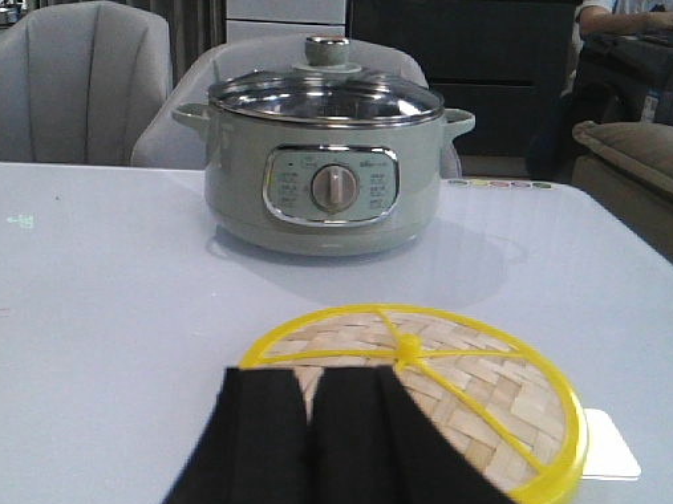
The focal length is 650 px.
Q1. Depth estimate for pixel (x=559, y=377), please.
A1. roughly 44.2 centimeters

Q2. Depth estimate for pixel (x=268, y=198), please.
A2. roughly 58.0 centimeters

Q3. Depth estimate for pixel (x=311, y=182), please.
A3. roughly 56.8 centimeters

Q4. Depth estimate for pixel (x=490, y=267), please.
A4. roughly 64.8 centimeters

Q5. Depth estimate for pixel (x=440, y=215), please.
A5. roughly 77.3 centimeters

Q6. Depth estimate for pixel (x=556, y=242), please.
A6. roughly 72.1 centimeters

